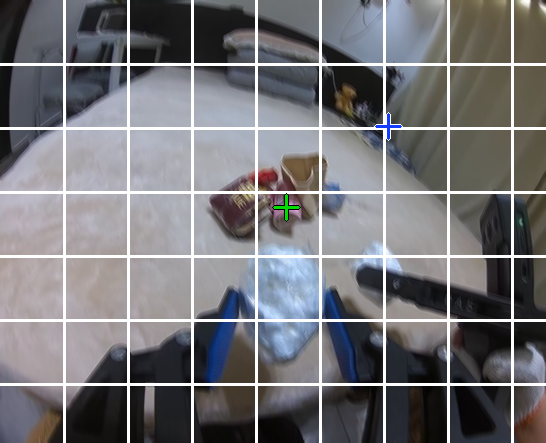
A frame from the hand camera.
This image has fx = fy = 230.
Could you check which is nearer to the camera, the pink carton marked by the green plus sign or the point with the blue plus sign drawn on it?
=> pink carton marked by the green plus sign
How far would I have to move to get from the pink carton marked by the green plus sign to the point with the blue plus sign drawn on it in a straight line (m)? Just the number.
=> 2.185
